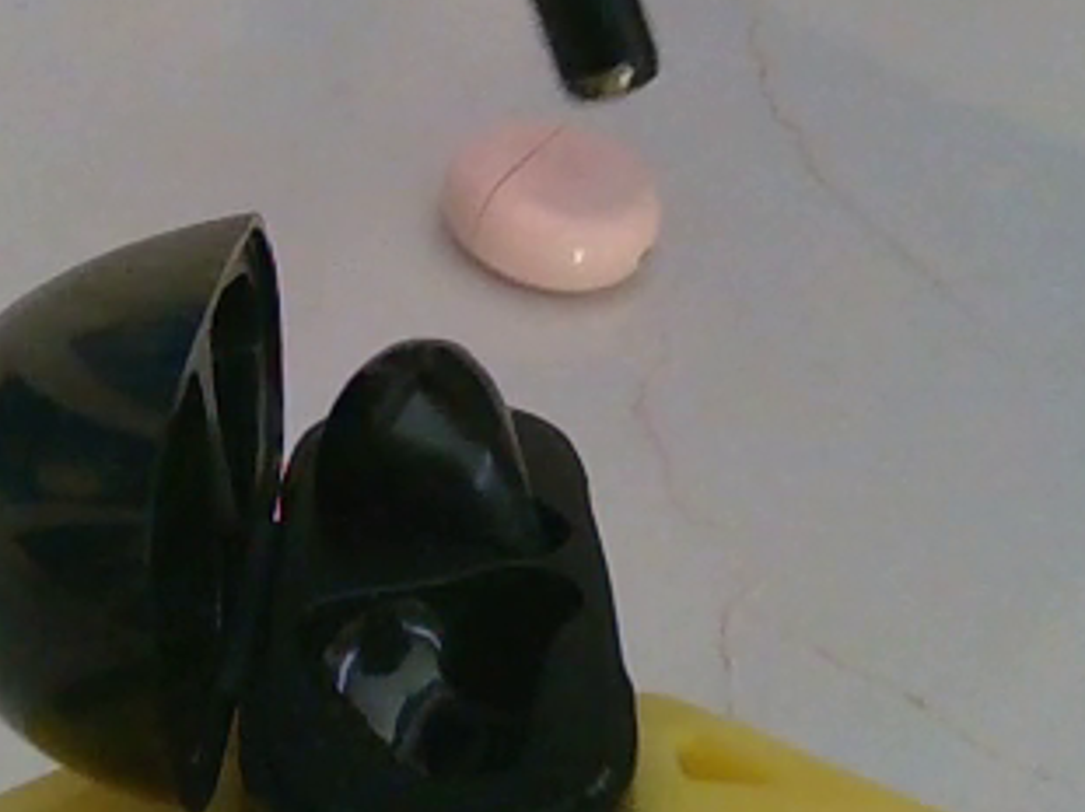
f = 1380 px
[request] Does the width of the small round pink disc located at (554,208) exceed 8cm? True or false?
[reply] false
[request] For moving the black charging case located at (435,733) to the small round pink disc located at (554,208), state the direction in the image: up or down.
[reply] up
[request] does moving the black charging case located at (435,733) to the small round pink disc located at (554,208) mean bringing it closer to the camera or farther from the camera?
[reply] farther
